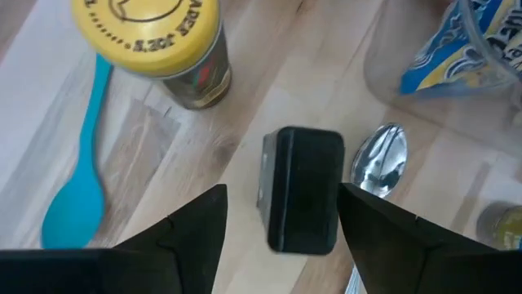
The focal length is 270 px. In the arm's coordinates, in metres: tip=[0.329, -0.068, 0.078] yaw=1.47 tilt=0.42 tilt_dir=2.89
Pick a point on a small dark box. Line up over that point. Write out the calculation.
Small dark box: pixel (303, 151)
Going straight down, the gripper lands at: (284, 194)
Offset right in the image ~ 0.008 m
Offset up in the image ~ 0.019 m
Image right, in the arm's axes = (cos(yaw), sin(yaw)) = (cos(1.47), sin(1.47)) = (0.101, 0.995)
Image up, in the arm's axes = (-sin(yaw), cos(yaw)) = (-0.995, 0.101)
Move = offset right * image right + offset up * image up = 0.008 * (0.101, 0.995) + 0.019 * (-0.995, 0.101) = (-0.018, 0.010) m
New position = tip + move = (0.329, -0.068) + (-0.018, 0.010) = (0.311, -0.058) m
Length of the move = sqrt((-0.018)**2 + 0.010**2) = 0.021 m
Lined up before moving (within 0.02 m)? 0.021 >= 0.02, so no
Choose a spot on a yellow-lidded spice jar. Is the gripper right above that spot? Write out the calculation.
Yellow-lidded spice jar: pixel (158, 37)
Going straight down, the gripper lands at: (284, 194)
Offset right in the image ~ -0.047 m
Offset up in the image ~ 0.055 m
Image right, in the arm's axes = (cos(yaw), sin(yaw)) = (cos(1.47), sin(1.47)) = (0.101, 0.995)
Image up, in the arm's axes = (-sin(yaw), cos(yaw)) = (-0.995, 0.101)
Move = offset right * image right + offset up * image up = -0.047 * (0.101, 0.995) + 0.055 * (-0.995, 0.101) = (-0.059, -0.041) m
New position = tip + move = (0.329, -0.068) + (-0.059, -0.041) = (0.270, -0.109) m
Length of the move = sqrt((-0.059)**2 + (-0.041)**2) = 0.072 m
Lined up (within 0.02 m)? 0.072 >= 0.02, so no
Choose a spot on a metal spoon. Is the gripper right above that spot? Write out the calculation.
Metal spoon: pixel (381, 156)
Going straight down, the gripper lands at: (284, 194)
Offset right in the image ~ 0.076 m
Offset up in the image ~ 0.020 m
Image right, in the arm's axes = (cos(yaw), sin(yaw)) = (cos(1.47), sin(1.47)) = (0.101, 0.995)
Image up, in the arm's axes = (-sin(yaw), cos(yaw)) = (-0.995, 0.101)
Move = offset right * image right + offset up * image up = 0.076 * (0.101, 0.995) + 0.020 * (-0.995, 0.101) = (-0.012, 0.078) m
New position = tip + move = (0.329, -0.068) + (-0.012, 0.078) = (0.317, 0.010) m
Length of the move = sqrt((-0.012)**2 + 0.078**2) = 0.079 m
Lined up (within 0.02 m)? 0.079 >= 0.02, so no
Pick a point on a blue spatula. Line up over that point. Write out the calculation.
Blue spatula: pixel (75, 212)
Going straight down, the gripper lands at: (284, 194)
Offset right in the image ~ -0.135 m
Offset up in the image ~ -0.020 m
Image right, in the arm's axes = (cos(yaw), sin(yaw)) = (cos(1.47), sin(1.47)) = (0.101, 0.995)
Image up, in the arm's axes = (-sin(yaw), cos(yaw)) = (-0.995, 0.101)
Move = offset right * image right + offset up * image up = -0.135 * (0.101, 0.995) + (-0.020) * (-0.995, 0.101) = (0.006, -0.136) m
New position = tip + move = (0.329, -0.068) + (0.006, -0.136) = (0.335, -0.204) m
Length of the move = sqrt(0.006**2 + (-0.136)**2) = 0.136 m
Lined up before moving (within 0.02 m)? 0.136 >= 0.02, so no
